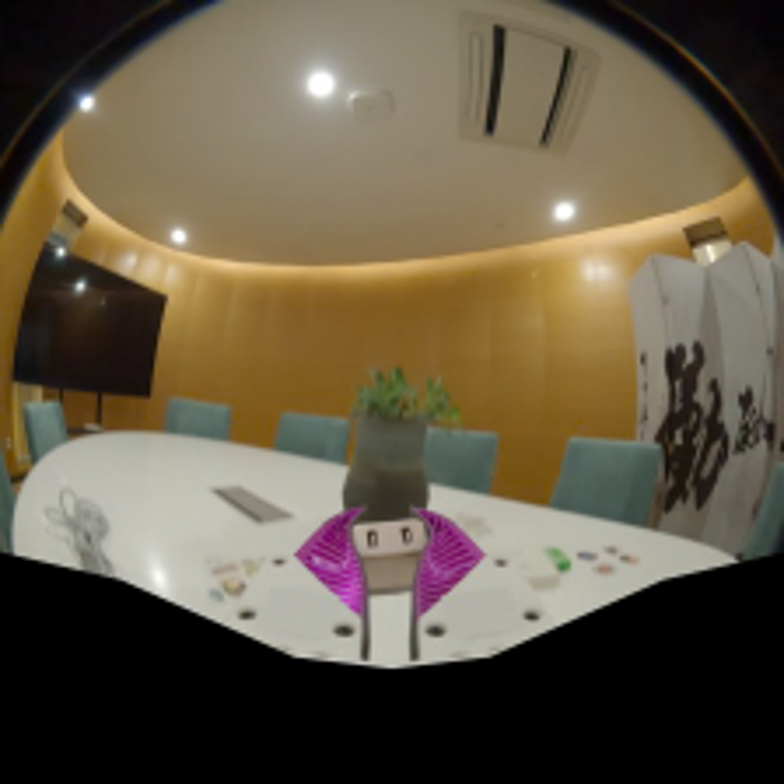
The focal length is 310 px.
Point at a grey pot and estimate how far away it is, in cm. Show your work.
Position in the image: (386, 477)
Opposite edges: (351, 469), (425, 469)
Span in the image = 425 − 351 = 74 px
Actual span ≈ 15.8 cm
Depth = focal length × actual span / span in the image = 310 × 15.8 / 74 = 66.2 cm
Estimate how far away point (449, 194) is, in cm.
195.6
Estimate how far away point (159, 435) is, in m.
1.431
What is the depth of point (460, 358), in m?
2.828
